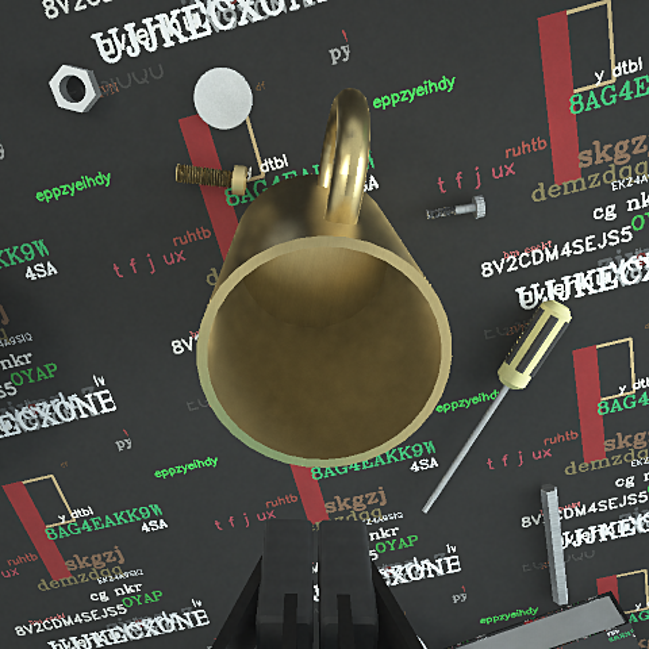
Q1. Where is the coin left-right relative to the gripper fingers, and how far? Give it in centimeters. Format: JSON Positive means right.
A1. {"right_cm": -3.6}

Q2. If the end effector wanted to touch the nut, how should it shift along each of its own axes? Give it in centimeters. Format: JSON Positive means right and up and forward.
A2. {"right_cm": -10.0, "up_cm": 5.5, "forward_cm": 19.6}

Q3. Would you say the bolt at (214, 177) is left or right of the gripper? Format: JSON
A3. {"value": "left"}

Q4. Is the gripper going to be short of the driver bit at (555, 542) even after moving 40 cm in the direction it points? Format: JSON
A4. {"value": false}

